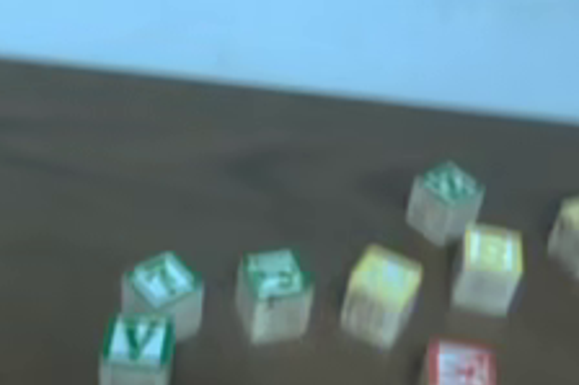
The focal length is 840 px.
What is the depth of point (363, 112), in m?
0.600
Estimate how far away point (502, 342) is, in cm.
43.3
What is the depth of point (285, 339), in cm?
42.5
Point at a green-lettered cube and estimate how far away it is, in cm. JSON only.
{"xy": [161, 288], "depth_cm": 40.7}
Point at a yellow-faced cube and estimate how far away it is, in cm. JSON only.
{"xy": [386, 277], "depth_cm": 42.2}
